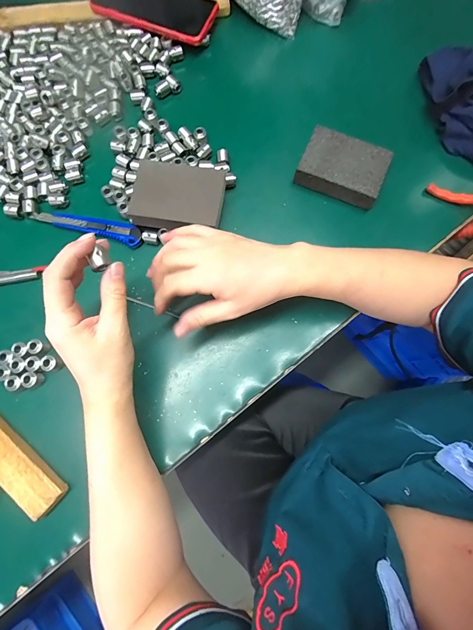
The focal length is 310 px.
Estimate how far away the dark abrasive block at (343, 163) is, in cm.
38.9
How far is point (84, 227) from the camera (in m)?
0.370
